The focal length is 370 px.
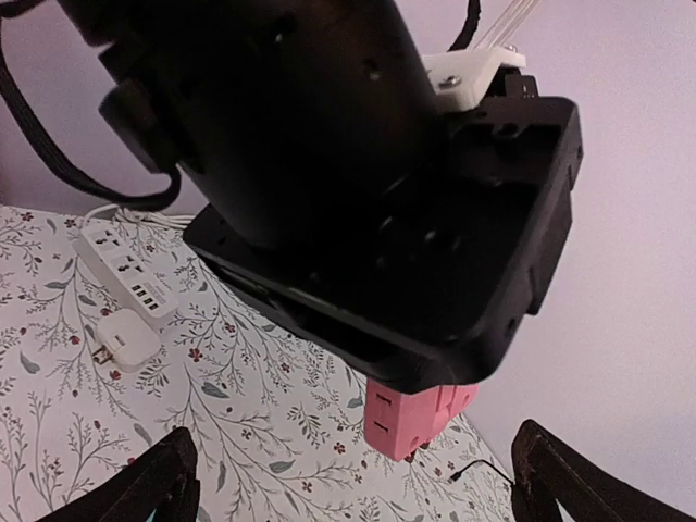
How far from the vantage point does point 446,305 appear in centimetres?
4.9

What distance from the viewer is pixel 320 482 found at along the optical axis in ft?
1.18

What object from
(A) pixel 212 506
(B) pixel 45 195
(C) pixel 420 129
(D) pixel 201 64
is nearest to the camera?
(D) pixel 201 64

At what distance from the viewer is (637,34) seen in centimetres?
46.4

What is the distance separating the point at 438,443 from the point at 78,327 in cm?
52.7

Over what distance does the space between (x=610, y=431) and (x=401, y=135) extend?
0.67m

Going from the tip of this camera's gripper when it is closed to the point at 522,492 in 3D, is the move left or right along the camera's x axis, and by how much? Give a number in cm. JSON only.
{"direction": "right", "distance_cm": 4.7}

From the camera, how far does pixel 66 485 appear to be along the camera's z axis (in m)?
0.20

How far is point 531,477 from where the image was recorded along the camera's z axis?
0.08 meters

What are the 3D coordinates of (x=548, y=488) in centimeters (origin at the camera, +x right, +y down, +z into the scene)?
(5.1, 5.9, 7.3)

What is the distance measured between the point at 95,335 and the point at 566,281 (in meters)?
0.68

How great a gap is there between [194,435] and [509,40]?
0.86 meters

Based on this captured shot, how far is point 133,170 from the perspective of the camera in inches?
18.86

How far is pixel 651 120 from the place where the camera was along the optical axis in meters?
0.46

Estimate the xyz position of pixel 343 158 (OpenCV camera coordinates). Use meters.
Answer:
(-0.001, -0.016, 0.057)

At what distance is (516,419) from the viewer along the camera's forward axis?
57.8 cm

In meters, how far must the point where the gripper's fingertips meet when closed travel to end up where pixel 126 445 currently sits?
0.29

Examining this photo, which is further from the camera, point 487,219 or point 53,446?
point 53,446

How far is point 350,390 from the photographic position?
1.687 feet

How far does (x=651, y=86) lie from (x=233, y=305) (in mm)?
798

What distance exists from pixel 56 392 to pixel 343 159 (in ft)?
1.16

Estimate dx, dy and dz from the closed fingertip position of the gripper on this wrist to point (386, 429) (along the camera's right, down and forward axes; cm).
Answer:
(1.2, 0.8, 3.0)

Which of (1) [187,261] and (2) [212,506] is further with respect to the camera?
(1) [187,261]

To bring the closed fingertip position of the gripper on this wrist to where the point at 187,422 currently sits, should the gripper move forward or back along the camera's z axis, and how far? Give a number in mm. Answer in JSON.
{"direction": "forward", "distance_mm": 230}

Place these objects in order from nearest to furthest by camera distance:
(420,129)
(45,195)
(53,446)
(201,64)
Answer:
(201,64) < (420,129) < (53,446) < (45,195)

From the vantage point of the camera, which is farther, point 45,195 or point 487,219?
point 45,195

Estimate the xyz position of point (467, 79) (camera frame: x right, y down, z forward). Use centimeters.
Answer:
(2.9, -4.4, 8.2)
